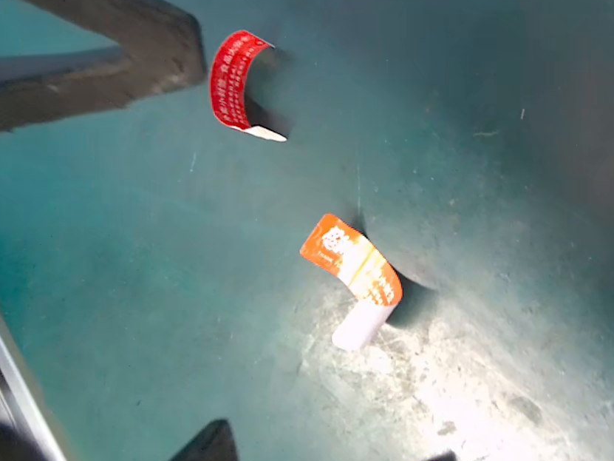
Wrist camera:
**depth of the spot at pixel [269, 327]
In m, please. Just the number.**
0.251

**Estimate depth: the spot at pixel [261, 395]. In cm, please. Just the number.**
25.1

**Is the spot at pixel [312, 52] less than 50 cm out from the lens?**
Yes.

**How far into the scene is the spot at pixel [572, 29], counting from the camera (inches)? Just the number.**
6.5

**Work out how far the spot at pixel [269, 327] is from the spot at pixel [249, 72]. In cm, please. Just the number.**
12.1

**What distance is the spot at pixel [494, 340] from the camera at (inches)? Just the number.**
7.1

